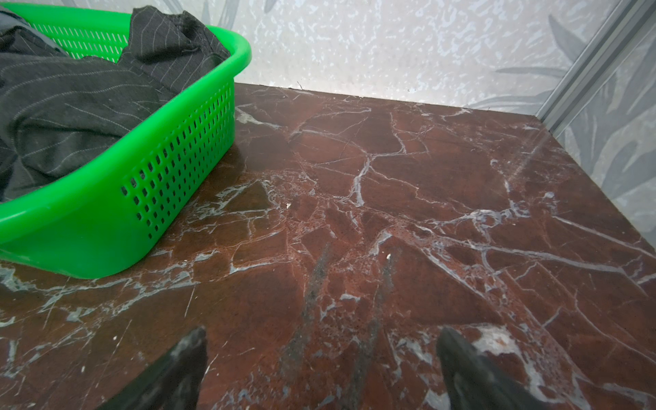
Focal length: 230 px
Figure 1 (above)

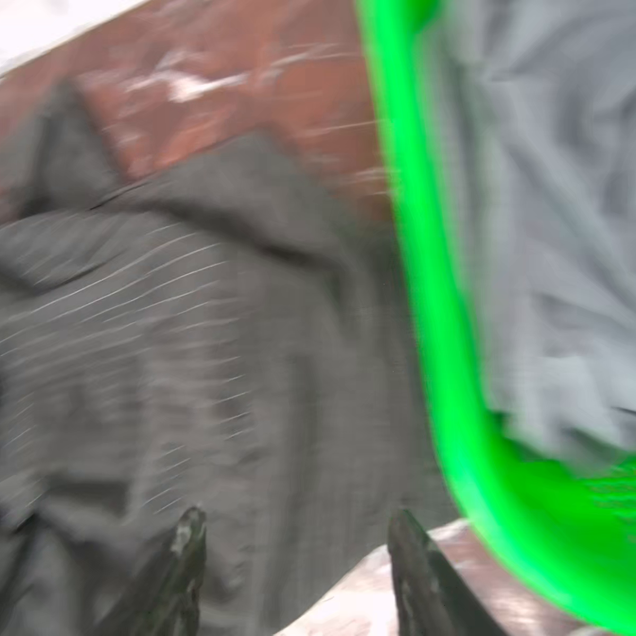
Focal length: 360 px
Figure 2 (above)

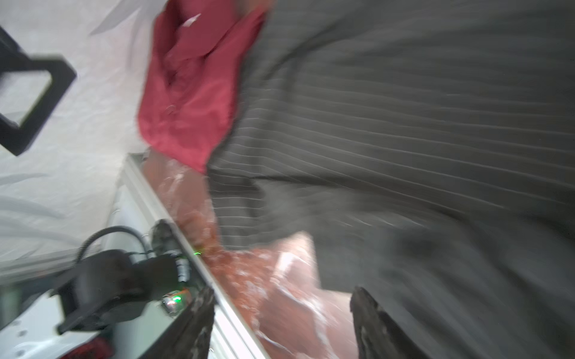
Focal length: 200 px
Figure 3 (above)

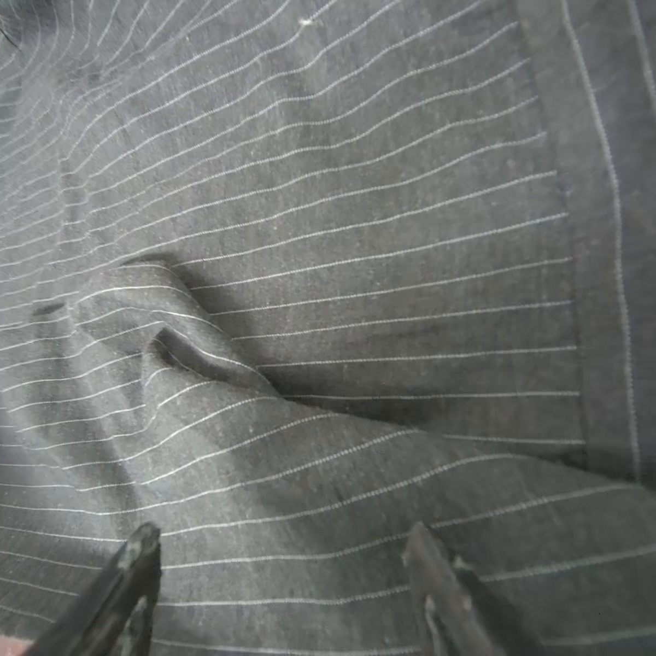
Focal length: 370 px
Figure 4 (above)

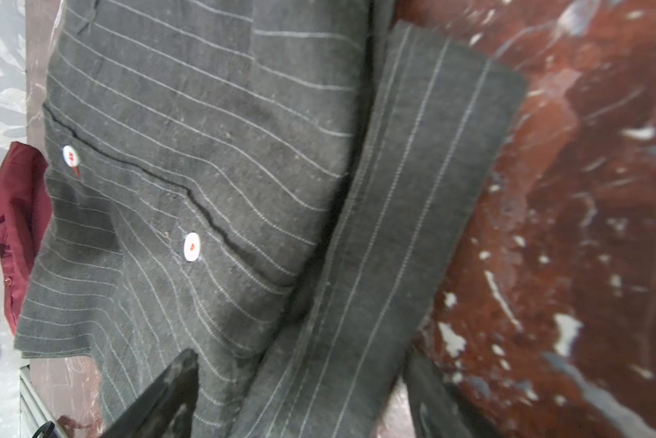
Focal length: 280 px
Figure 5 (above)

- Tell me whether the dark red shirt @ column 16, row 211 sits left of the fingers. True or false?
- True
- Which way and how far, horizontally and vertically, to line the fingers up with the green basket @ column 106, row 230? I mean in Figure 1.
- 13.0 centimetres left, then 1.1 centimetres up
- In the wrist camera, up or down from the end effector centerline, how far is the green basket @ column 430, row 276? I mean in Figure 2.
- 3.7 centimetres up
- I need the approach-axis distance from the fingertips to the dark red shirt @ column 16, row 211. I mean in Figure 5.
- Around 24.8 centimetres
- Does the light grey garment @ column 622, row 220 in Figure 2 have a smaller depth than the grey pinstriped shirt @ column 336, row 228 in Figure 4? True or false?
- False
